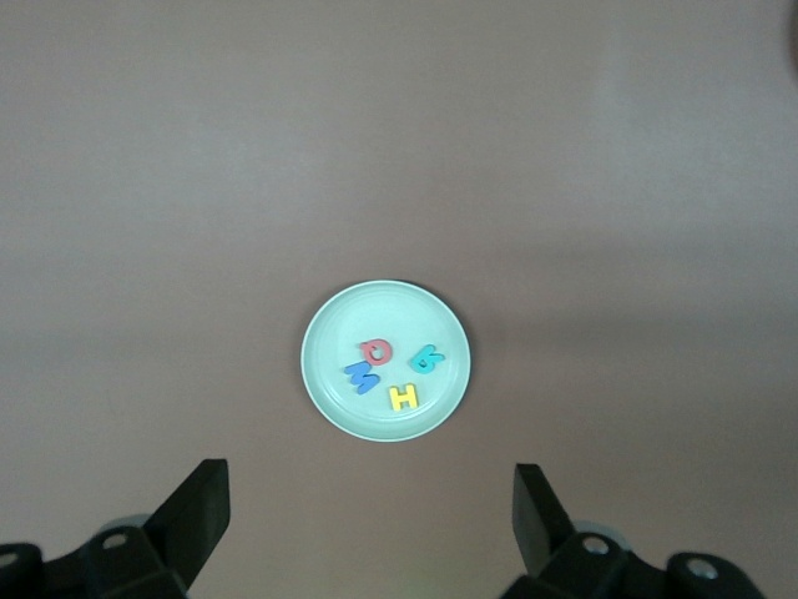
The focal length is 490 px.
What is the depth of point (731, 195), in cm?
55.6
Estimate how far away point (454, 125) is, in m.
0.541
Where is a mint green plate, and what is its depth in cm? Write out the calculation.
Pixel: (397, 312)
Edge pixels: (301, 361), (469, 361)
Apparent size = 469 − 301 = 168 px
Physical size ≈ 20.2 cm
Depth = focal length × physical size ÷ apparent size = 490 × 20.2 ÷ 168 = 58.9 cm
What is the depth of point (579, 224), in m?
0.563
